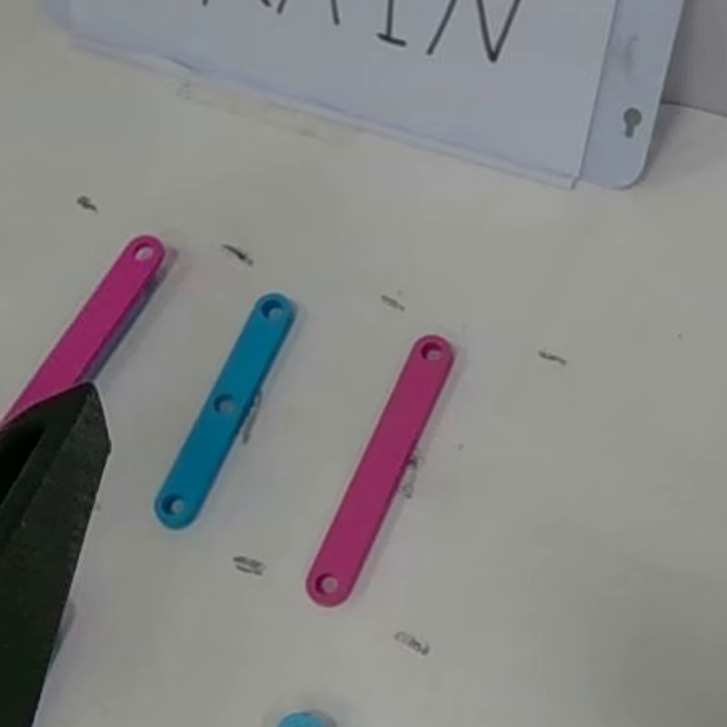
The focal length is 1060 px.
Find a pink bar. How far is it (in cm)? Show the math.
Location: (411, 403)
Opposite edges: (320, 604), (440, 336)
Size in pixels = √((440 − 320)² + (604 − 336)²) = 294 px
Actual size ≈ 13.0 cm
Depth = focal length × actual size / size in pixels = 1060 × 13.0 / 294 = 46.9 cm
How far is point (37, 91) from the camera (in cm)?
56.8
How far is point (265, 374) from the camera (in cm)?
47.5
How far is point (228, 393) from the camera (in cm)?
46.7
